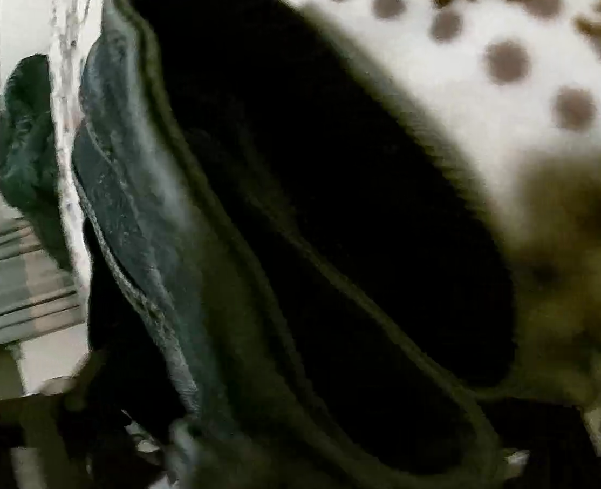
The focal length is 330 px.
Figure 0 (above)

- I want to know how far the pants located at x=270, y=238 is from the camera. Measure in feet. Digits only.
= 0.2
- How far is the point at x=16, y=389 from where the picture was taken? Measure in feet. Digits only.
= 5.2
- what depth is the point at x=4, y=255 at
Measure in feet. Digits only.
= 6.5
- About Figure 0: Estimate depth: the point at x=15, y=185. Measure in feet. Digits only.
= 4.3
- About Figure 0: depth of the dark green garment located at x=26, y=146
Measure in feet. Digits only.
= 4.1
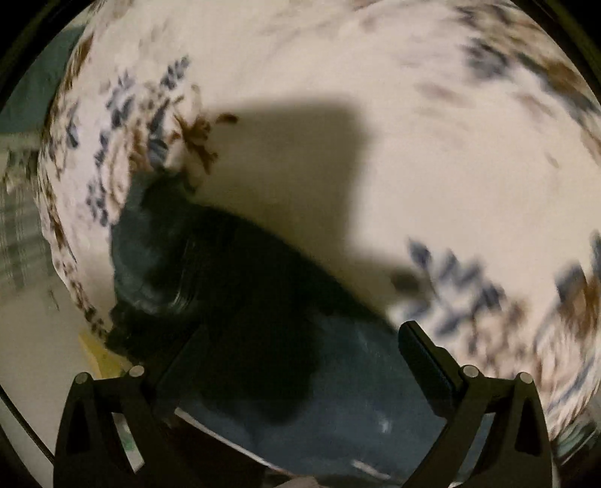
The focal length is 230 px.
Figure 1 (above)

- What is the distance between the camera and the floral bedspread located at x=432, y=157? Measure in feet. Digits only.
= 0.4
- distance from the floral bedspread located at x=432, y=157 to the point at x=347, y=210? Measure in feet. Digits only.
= 0.2
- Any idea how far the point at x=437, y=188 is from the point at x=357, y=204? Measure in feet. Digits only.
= 0.2
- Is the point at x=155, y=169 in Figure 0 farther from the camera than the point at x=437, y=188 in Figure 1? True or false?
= false
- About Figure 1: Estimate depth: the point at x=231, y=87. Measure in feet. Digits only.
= 0.5
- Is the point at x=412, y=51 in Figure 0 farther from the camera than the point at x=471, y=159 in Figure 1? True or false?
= false
